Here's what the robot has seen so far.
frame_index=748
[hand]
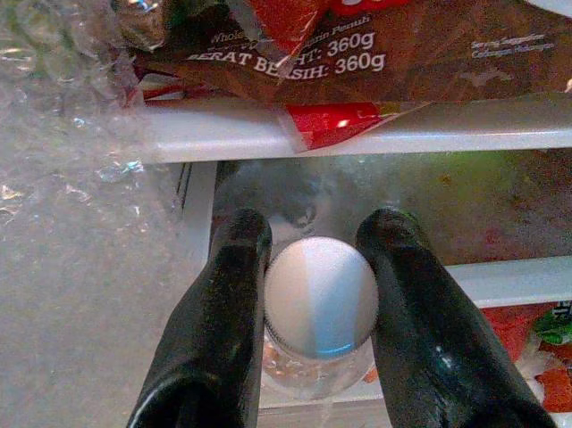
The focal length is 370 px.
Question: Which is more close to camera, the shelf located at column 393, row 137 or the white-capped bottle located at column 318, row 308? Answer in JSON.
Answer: {"result": "white-capped bottle"}

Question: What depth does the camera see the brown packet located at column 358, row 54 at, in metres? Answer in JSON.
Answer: {"result_m": 0.131}

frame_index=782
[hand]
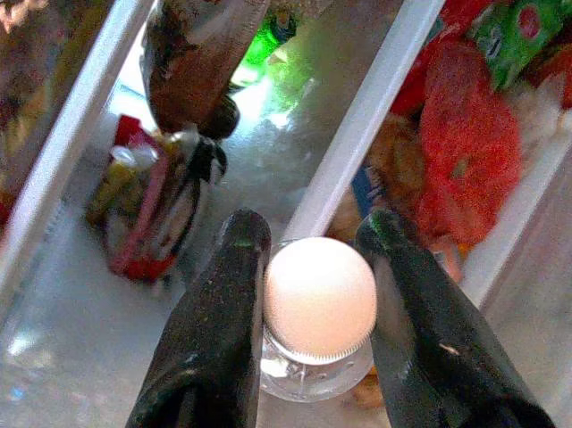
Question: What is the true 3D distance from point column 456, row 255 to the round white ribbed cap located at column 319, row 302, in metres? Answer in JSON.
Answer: {"result_m": 0.346}

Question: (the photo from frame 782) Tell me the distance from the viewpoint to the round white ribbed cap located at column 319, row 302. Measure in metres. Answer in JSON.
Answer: {"result_m": 0.075}

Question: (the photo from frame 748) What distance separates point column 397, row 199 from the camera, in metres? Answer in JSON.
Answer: {"result_m": 0.409}

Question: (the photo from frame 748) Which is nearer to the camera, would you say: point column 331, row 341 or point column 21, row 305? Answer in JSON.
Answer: {"result": "point column 331, row 341"}

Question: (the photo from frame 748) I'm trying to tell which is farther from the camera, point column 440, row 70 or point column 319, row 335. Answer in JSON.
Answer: {"result": "point column 440, row 70"}

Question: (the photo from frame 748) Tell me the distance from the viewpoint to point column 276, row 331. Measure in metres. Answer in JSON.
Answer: {"result_m": 0.076}

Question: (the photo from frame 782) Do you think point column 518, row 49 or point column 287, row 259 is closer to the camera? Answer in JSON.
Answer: {"result": "point column 287, row 259"}

